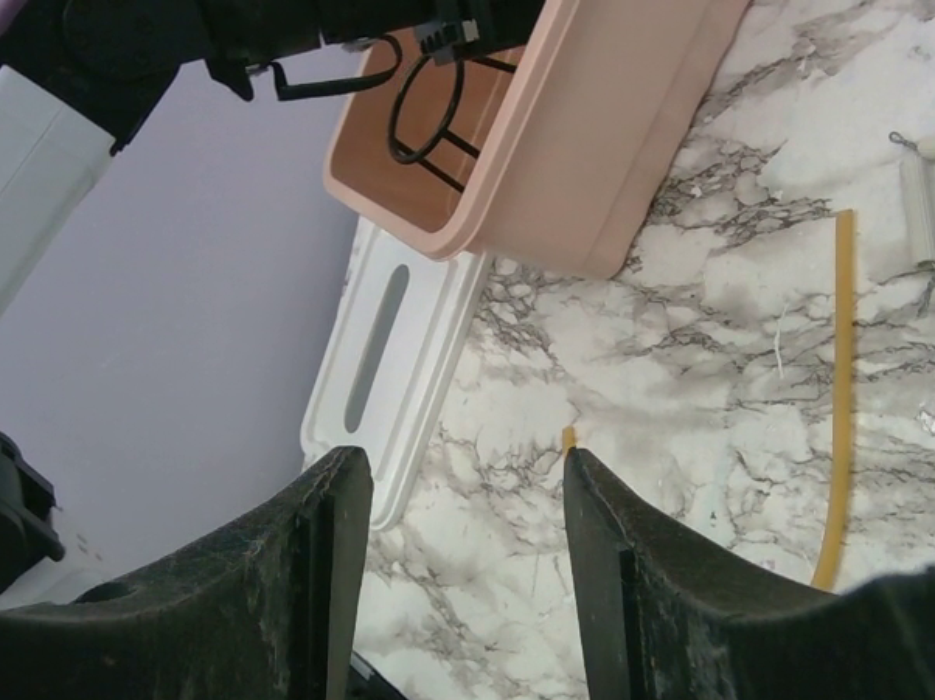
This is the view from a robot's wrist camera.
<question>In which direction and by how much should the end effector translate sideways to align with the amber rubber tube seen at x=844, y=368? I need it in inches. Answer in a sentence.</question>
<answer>The horizontal offset in the image from the tool tip to the amber rubber tube seen at x=844, y=368 is 6.9 inches right.</answer>
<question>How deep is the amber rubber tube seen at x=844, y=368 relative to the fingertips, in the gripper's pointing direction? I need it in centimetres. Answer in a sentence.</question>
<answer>Ignoring sideways offset, the amber rubber tube seen at x=844, y=368 is ahead of the fingertips along the gripper's pointing direction by 12.7 centimetres.</answer>
